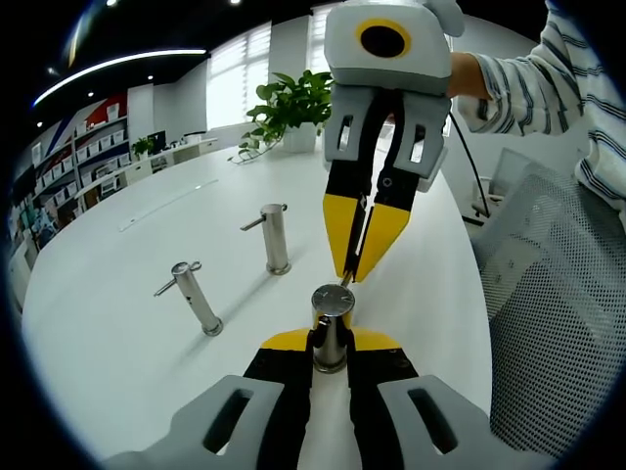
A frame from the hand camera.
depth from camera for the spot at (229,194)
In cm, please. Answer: about 38.4 cm
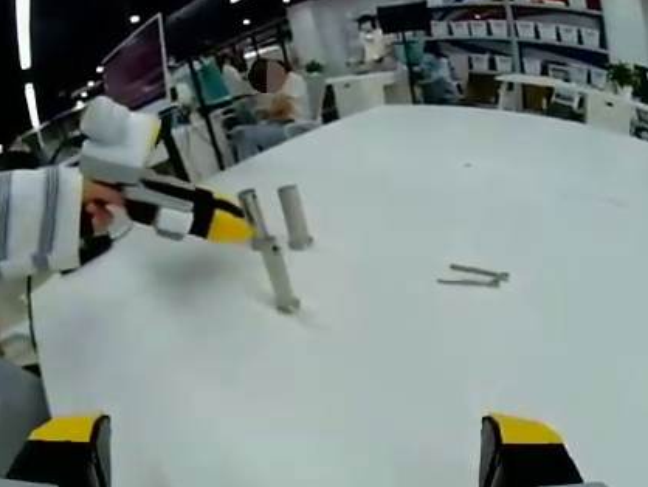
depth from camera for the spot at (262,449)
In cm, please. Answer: about 15.4 cm
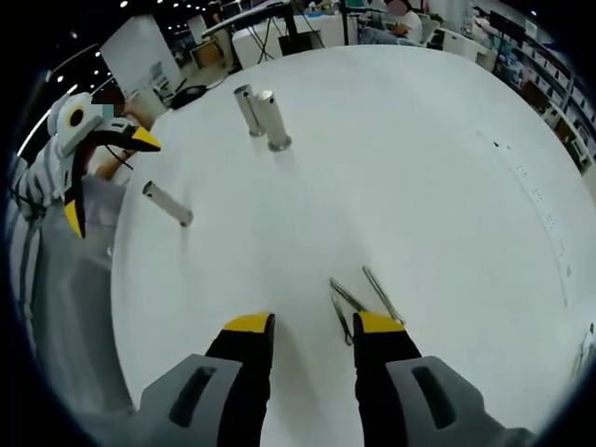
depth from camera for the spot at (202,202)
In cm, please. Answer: about 18.7 cm
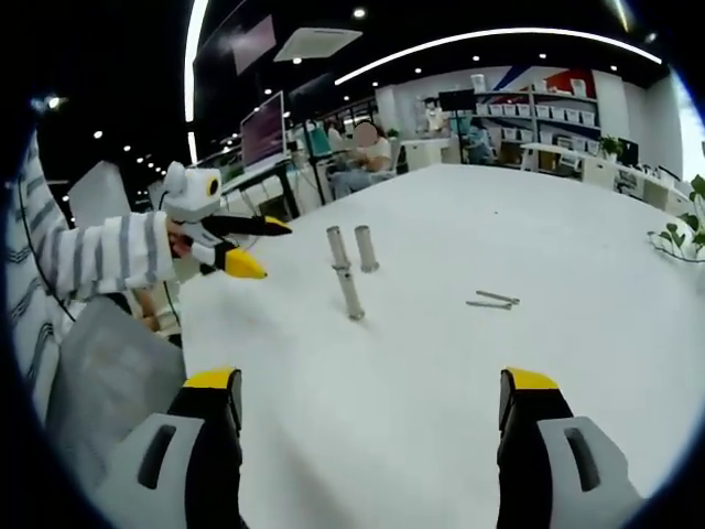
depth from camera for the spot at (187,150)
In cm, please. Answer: about 365.5 cm
